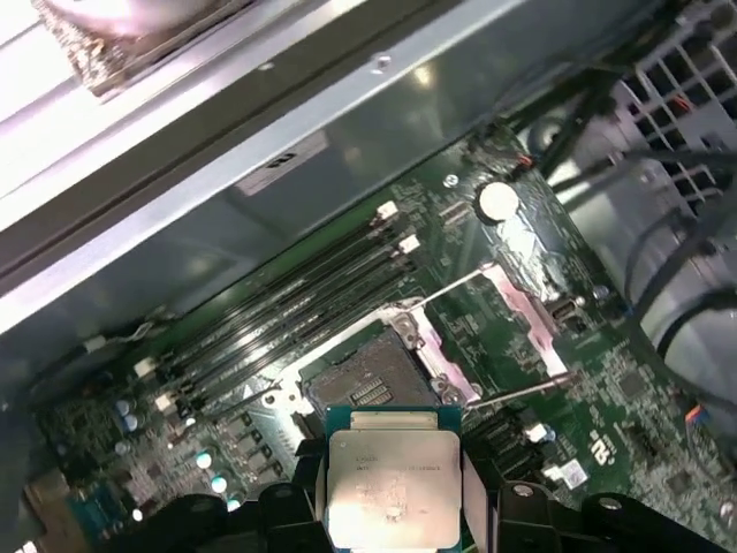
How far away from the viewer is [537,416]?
0.808 ft

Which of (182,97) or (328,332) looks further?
(182,97)

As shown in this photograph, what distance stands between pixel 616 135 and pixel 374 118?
0.202 meters

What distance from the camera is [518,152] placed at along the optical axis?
9.87 inches

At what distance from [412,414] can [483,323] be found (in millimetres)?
113

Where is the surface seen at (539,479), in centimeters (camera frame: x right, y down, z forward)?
(8.9, 10.3, 23.6)

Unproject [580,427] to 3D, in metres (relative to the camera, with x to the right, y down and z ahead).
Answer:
(0.116, 0.079, 0.246)

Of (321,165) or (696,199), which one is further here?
(696,199)

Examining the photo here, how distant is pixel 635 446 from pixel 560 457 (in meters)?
0.041

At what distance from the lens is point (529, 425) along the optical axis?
23.2 centimetres

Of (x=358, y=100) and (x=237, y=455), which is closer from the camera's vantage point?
(x=358, y=100)

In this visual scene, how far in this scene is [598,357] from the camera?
0.247m

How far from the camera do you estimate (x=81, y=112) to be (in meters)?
0.270

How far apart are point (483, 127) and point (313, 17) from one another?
0.408 ft

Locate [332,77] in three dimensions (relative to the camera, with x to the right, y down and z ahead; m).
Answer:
(-0.008, -0.045, 0.100)

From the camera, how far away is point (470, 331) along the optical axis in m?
0.248

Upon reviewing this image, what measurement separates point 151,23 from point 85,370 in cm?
19.8

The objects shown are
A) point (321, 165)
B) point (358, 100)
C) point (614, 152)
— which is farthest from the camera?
point (614, 152)

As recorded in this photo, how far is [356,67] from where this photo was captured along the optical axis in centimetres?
10.0

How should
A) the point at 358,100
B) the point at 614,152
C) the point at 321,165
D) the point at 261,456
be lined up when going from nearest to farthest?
the point at 358,100 < the point at 321,165 < the point at 261,456 < the point at 614,152

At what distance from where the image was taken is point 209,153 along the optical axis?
0.100 m

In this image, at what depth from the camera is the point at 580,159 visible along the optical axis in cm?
26.6

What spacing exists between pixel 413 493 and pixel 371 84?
11.9 centimetres
